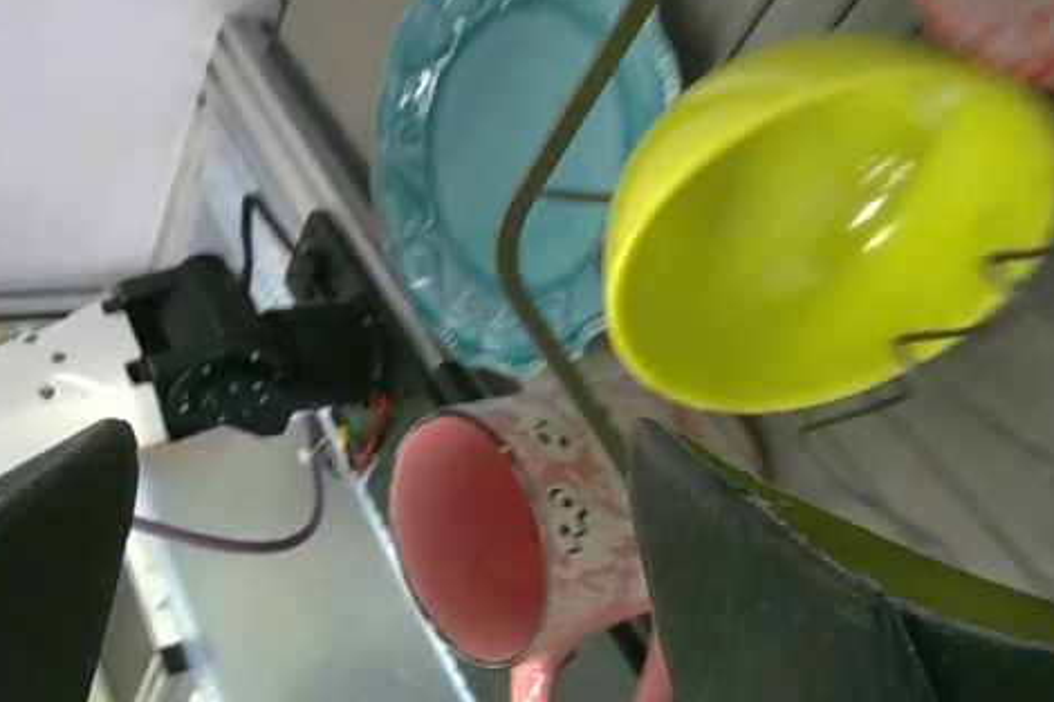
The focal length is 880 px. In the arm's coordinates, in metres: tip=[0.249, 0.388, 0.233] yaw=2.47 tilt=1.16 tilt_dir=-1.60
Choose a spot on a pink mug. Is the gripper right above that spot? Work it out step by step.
Pink mug: pixel (510, 516)
Going straight down, the gripper lands at: (837, 376)
Offset right in the picture ≈ -0.120 m
Offset up in the picture ≈ -0.065 m
Picture right, in the arm's axes = (cos(yaw), sin(yaw)) = (cos(2.47), sin(2.47)) = (-0.783, 0.622)
Picture up, in the arm's axes = (-sin(yaw), cos(yaw)) = (-0.622, -0.783)
Move = offset right × picture right + offset up × picture up = -0.120 × (-0.783, 0.622) + (-0.065) × (-0.622, -0.783) = (0.134, -0.024) m
Goal = tip + move = (0.249, 0.388) + (0.134, -0.024) = (0.383, 0.364) m
Distance to move = √(0.134² + (-0.024)²) = 0.136 m
Lined up (within 0.02 m)? 0.136 ≥ 0.02, so no
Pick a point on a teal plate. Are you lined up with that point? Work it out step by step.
Teal plate: pixel (505, 28)
Going straight down, the gripper lands at: (837, 376)
Offset right in the picture ≈ -0.186 m
Offset up in the picture ≈ 0.143 m
Picture right, in the arm's axes = (cos(yaw), sin(yaw)) = (cos(2.47), sin(2.47)) = (-0.783, 0.622)
Picture up, in the arm's axes = (-sin(yaw), cos(yaw)) = (-0.622, -0.783)
Move = offset right × picture right + offset up × picture up = -0.186 × (-0.783, 0.622) + 0.143 × (-0.622, -0.783) = (0.057, -0.228) m
Goal = tip + move = (0.249, 0.388) + (0.057, -0.228) = (0.306, 0.160) m
Distance to move = √(0.057² + (-0.228)²) = 0.235 m
Lined up (within 0.02 m)? 0.235 ≥ 0.02, so no
